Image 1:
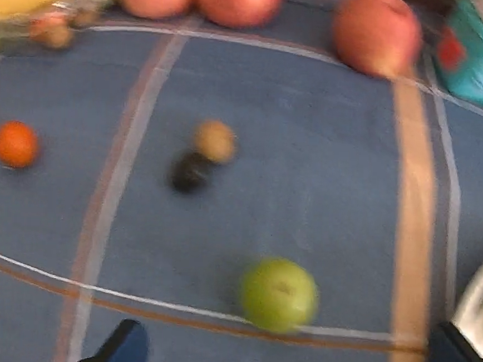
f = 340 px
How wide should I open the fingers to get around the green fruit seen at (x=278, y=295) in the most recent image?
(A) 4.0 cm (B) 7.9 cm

A

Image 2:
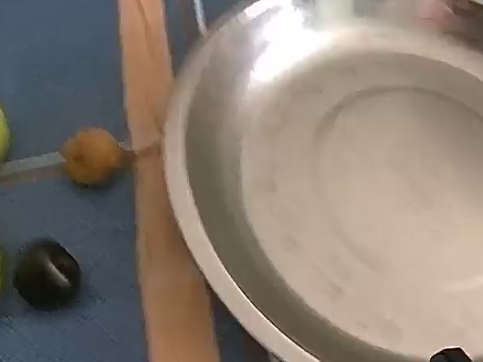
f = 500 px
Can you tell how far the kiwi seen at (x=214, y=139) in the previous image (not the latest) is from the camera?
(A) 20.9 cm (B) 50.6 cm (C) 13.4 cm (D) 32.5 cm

A

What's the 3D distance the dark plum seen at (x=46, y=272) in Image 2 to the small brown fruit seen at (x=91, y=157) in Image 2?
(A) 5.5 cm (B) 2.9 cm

A

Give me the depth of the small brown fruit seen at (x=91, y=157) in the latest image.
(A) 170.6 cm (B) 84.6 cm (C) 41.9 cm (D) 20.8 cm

D

